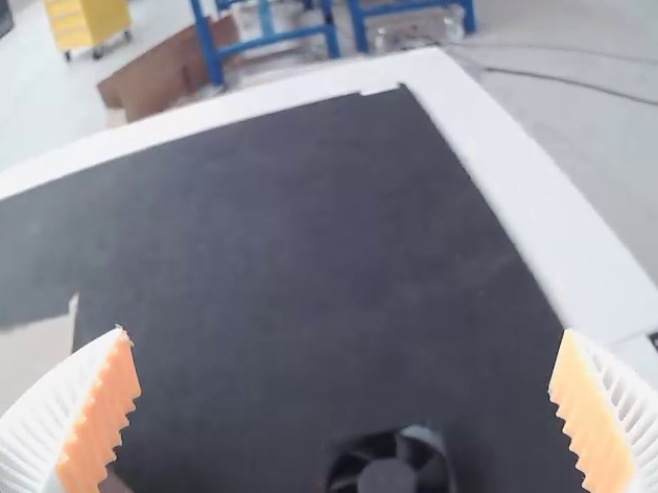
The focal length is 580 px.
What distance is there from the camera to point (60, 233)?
31.07 inches

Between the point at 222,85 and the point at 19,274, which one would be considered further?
the point at 222,85

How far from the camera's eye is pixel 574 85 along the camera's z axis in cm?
267.5

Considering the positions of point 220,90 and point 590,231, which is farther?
point 220,90

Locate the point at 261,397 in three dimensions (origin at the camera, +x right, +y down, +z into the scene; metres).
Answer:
(-0.061, 0.135, 0.500)

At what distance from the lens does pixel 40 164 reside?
1.03 meters

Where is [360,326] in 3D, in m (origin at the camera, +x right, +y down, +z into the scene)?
(0.030, 0.076, 0.548)

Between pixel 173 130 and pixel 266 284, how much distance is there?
50.1 cm

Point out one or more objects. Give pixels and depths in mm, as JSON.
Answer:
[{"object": "fan", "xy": [391, 467], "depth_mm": 391}]

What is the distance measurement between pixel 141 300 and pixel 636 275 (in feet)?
1.83

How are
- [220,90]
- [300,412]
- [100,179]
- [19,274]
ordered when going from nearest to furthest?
[300,412]
[19,274]
[100,179]
[220,90]

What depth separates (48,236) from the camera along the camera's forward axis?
0.79 m

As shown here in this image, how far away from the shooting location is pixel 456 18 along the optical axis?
10.755 ft

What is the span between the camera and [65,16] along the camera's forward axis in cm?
408.4

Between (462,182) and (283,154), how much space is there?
27.2 cm

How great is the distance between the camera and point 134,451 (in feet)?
1.54

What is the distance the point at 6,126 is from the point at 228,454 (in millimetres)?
4200

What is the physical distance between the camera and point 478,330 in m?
0.52
